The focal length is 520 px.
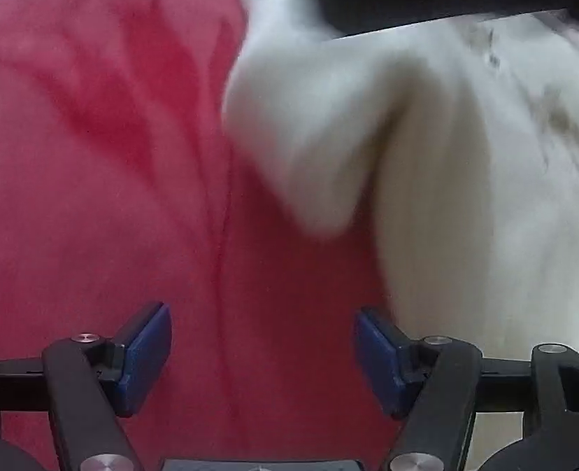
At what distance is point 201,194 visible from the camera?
198 mm

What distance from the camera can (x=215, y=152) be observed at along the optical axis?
0.211 m

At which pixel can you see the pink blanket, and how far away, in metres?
(16, 117), 0.171 metres

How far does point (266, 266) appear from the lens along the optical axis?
0.199 metres

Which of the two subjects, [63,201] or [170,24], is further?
[170,24]

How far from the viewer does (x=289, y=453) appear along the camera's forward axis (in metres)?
0.167

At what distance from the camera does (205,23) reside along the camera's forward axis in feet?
0.815

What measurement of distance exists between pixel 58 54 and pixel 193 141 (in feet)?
0.226

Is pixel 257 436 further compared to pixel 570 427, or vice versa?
pixel 257 436

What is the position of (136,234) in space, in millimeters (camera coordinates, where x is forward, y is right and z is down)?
(177, -53, 0)

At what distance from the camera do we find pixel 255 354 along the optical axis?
179mm

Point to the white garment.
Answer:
[505, 166]

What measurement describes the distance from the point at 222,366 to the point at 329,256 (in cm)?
6.9

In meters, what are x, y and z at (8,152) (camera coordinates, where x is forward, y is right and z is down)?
(0.164, -0.098, -0.028)

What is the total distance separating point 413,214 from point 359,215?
1.49 inches

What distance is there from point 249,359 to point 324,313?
39 mm

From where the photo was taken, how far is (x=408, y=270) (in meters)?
0.198

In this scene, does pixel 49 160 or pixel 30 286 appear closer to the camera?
pixel 30 286

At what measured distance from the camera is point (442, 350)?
0.103m
